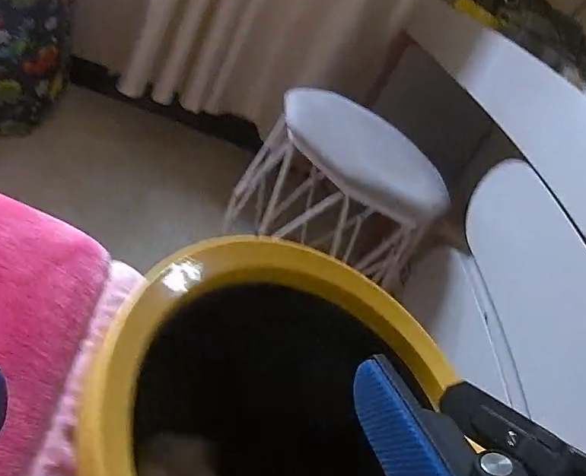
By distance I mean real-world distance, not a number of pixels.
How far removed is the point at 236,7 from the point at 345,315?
1.019m

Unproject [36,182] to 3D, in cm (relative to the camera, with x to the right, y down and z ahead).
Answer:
(-58.5, -13.3, 96.2)

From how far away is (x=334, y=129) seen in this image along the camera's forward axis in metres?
0.798

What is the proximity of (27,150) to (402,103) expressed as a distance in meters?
1.077

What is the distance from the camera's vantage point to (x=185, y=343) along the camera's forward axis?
263mm

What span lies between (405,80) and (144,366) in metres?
1.309

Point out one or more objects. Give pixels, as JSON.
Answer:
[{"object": "white wire stool", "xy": [350, 172]}]

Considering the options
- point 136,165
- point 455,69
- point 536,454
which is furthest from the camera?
point 136,165

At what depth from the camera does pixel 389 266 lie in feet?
2.911

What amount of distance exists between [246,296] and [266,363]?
0.250 feet

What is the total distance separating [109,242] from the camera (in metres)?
0.958

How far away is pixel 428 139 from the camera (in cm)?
145.7

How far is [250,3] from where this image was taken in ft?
3.634

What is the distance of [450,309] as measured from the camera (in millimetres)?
745

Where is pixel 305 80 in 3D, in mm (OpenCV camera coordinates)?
(48, -432, 1250)

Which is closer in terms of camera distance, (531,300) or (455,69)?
(531,300)

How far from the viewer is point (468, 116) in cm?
140.6

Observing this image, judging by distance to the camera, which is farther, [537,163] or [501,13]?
[501,13]
